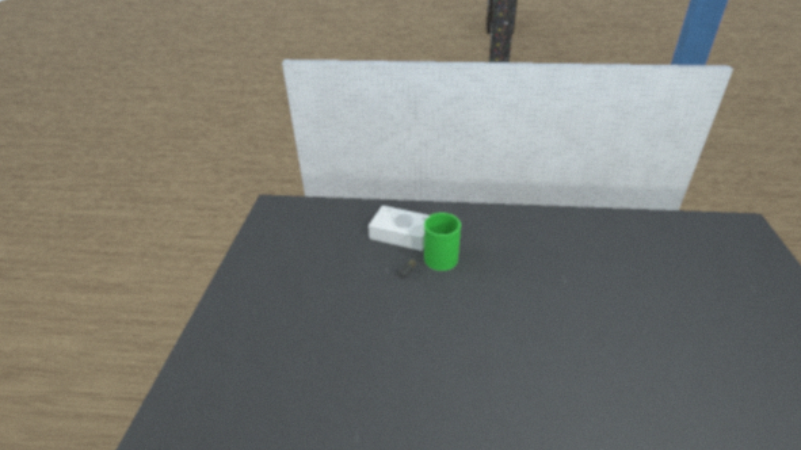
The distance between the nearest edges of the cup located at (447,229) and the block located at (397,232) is 0.4 inches.
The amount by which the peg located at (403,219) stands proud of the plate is 0.4 inches.
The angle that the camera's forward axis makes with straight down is 51 degrees.
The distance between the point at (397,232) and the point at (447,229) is 3.8 inches.
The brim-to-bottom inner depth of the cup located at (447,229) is 3.1 inches.
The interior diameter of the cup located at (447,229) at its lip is 2.3 inches.
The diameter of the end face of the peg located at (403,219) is 1.3 inches.
